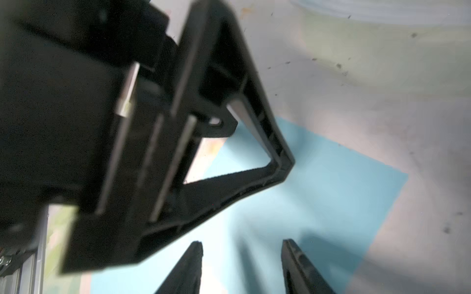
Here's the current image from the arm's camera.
Determine if the pale blue sheet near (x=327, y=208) is positioned left of the end effector.
No
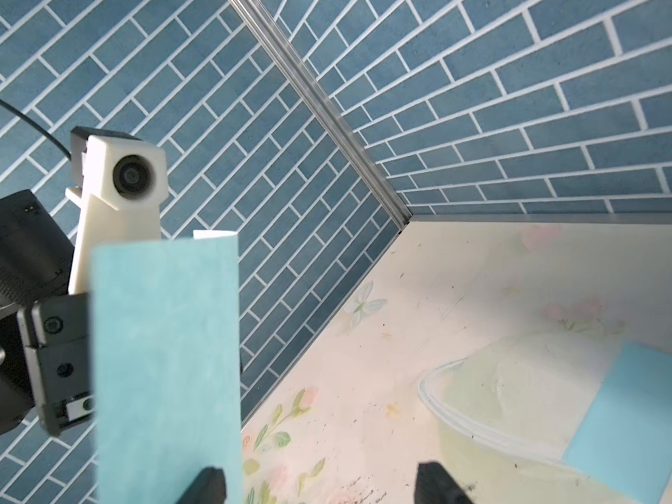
Determine if the blue paper near (x=625, y=447) is positioned left of the end effector.
No
